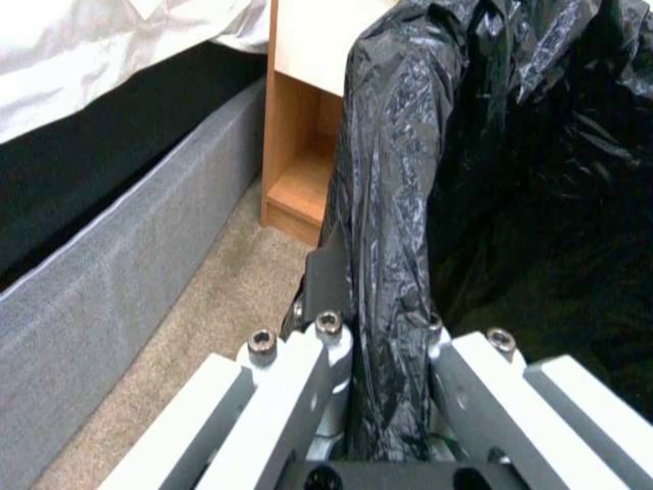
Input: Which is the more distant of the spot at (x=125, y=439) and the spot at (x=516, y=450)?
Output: spot at (x=125, y=439)
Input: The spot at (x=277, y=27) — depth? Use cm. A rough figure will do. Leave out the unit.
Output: 56
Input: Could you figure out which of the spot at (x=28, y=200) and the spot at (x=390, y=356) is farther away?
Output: spot at (x=28, y=200)
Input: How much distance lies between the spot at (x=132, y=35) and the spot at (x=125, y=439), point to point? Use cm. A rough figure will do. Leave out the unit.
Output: 38
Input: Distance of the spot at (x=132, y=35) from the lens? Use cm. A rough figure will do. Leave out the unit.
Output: 34
